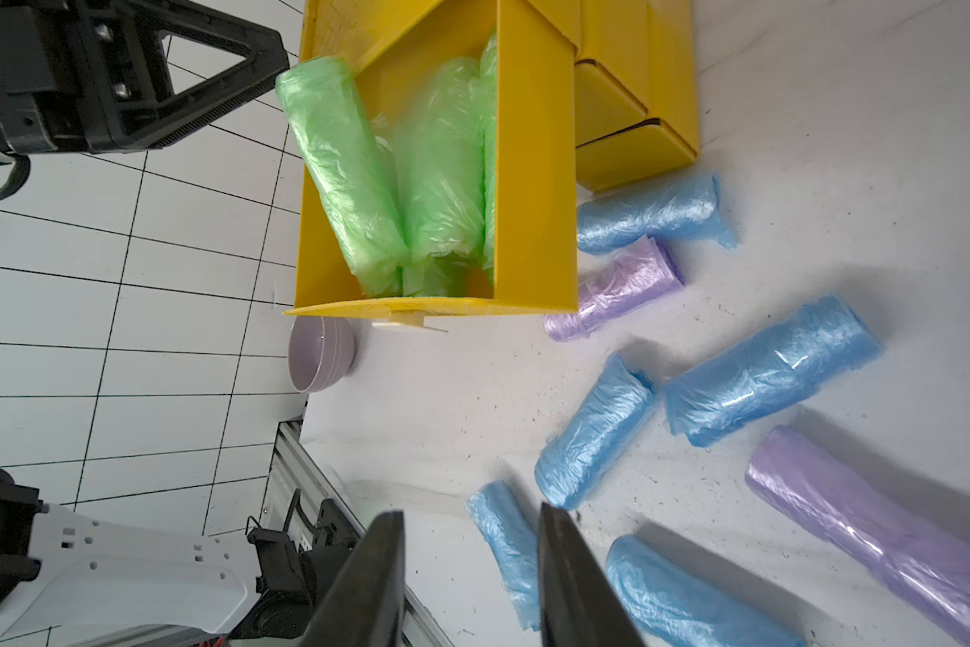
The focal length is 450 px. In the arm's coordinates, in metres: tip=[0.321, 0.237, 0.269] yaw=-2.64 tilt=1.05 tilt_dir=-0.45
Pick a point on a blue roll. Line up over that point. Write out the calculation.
Blue roll: at (506, 545)
Where the gripper would land: (764, 478)
Error right in the picture ≈ -0.188 m
Error up in the picture ≈ -0.056 m
Picture right, in the arm's axes = (cos(yaw), sin(yaw)) = (cos(-2.64), sin(-2.64)) = (-0.877, -0.481)
Picture up, in the arm's axes = (-sin(yaw), cos(yaw)) = (0.481, -0.877)
Move = error right × picture right + error up × picture up = -0.188 × (-0.877, -0.481) + (-0.056) × (0.481, -0.877) = (0.138, 0.140) m
New position = tip + move = (0.321, 0.237) + (0.138, 0.140) = (0.459, 0.377) m
Length of the move = √(0.138² + 0.140²) = 0.197 m
Lined up already (within 0.02 m)? 0.197 ≥ 0.02, so no
